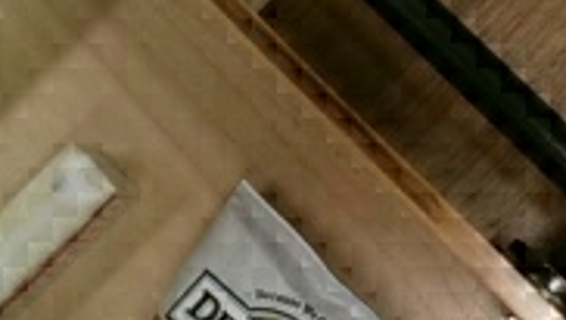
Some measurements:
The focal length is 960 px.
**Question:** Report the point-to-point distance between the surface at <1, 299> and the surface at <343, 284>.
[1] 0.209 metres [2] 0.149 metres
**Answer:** [2] 0.149 metres

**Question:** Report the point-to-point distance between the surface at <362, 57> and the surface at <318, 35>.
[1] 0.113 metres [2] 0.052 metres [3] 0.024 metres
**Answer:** [3] 0.024 metres

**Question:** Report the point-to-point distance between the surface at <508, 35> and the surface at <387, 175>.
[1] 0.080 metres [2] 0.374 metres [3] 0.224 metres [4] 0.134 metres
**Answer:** [4] 0.134 metres

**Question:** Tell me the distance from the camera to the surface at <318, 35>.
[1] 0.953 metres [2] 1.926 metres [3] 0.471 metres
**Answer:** [3] 0.471 metres

